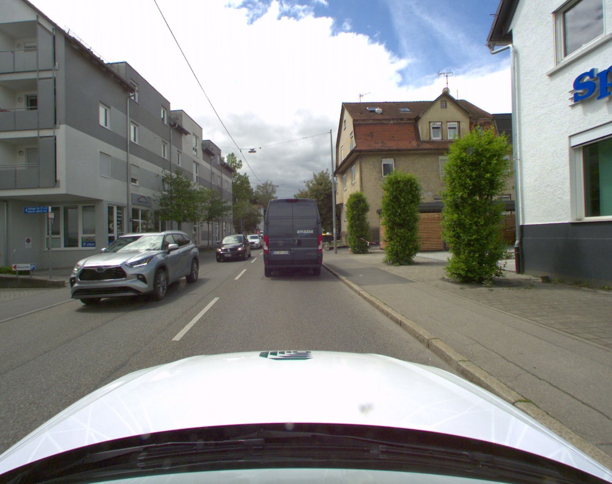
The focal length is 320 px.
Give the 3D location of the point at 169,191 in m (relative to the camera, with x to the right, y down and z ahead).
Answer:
(-10.15, -3.67, 22.50)

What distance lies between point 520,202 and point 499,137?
2.54m

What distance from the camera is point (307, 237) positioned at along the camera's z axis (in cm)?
1060

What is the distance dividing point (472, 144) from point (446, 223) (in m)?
1.97

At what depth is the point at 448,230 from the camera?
8470 mm

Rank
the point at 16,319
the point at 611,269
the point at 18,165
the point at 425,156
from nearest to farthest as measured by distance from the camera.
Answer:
the point at 16,319, the point at 611,269, the point at 18,165, the point at 425,156

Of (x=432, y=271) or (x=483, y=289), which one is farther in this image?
(x=432, y=271)

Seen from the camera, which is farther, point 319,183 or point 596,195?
point 319,183

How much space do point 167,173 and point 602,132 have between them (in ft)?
84.3

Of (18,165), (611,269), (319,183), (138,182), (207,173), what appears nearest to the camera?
(611,269)

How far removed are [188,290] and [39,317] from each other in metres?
3.40

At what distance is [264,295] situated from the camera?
7.84 m

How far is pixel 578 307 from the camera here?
566cm

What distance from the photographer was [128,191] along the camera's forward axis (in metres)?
19.5

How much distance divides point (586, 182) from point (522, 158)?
5.80 ft

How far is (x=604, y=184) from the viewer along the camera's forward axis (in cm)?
902

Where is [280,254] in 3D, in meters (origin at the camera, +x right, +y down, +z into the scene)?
(-0.91, 0.40, 10.42)

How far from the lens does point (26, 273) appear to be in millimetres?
12017

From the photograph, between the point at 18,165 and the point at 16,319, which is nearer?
the point at 16,319

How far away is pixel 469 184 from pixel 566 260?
9.24 ft

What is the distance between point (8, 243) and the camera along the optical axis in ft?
50.9

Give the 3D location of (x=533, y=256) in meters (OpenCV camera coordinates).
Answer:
(5.93, 0.36, 8.89)

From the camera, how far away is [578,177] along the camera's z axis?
7.81 metres
